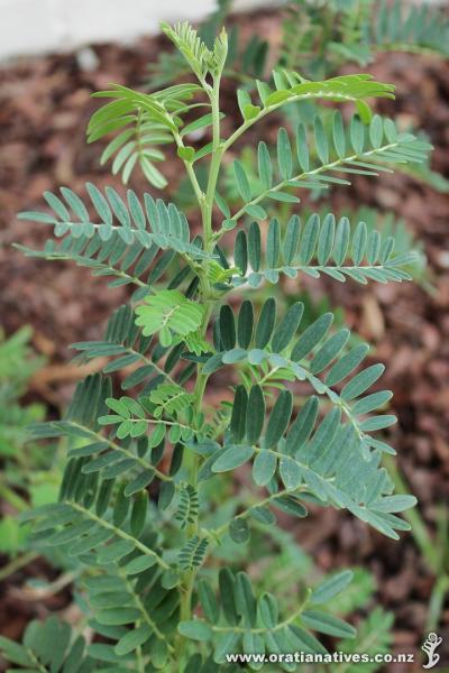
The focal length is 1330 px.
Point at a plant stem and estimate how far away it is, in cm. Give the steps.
Pixel: (203, 332)
Endpoints: (181, 655), (217, 76)
Size in pixels = sqrt((217 - 181)**2 + (655 - 76)**2) = 580 px
Actual size ~ 22.0 cm
Distance from the camera = focal length * actual size / size in pixels = 1330 * 22.0 / 580 = 50.4 cm
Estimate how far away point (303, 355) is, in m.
0.488
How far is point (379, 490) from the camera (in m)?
0.475
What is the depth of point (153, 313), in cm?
45.5
